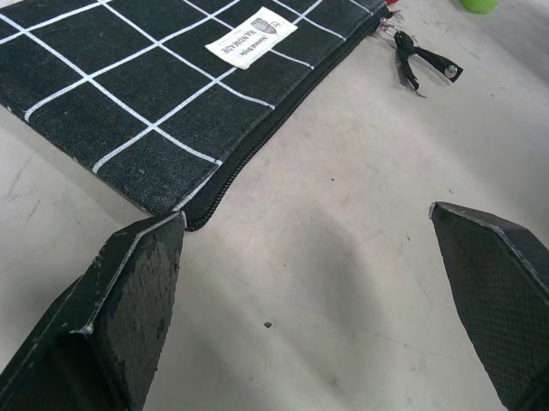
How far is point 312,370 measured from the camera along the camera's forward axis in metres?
0.112

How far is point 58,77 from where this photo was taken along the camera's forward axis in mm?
132

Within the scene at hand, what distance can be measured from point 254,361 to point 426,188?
110 millimetres

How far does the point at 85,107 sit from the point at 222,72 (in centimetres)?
5.8

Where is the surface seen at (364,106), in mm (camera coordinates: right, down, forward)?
(46, -52, 184)

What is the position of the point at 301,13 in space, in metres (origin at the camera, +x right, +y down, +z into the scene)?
(0.015, -0.109, 0.200)

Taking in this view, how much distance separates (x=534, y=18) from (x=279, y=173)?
1.017 feet

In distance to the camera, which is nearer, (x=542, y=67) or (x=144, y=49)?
(x=144, y=49)

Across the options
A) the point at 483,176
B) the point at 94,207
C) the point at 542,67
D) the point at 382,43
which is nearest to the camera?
the point at 94,207

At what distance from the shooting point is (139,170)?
121 millimetres

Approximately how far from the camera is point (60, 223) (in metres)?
0.115

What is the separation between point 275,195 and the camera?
0.463 feet

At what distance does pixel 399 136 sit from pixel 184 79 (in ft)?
0.348

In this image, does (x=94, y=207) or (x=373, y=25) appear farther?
(x=373, y=25)

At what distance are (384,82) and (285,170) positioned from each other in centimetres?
9.4

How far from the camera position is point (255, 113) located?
5.83 inches

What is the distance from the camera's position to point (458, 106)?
207 millimetres

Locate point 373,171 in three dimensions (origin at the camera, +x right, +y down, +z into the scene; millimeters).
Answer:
(45, -16, 162)

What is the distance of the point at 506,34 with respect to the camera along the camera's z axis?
274 mm

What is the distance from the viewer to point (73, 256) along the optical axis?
110 millimetres

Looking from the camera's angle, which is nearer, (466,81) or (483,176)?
(483,176)

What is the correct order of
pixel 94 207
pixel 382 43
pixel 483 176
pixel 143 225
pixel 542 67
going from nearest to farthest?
pixel 143 225 < pixel 94 207 < pixel 483 176 < pixel 382 43 < pixel 542 67
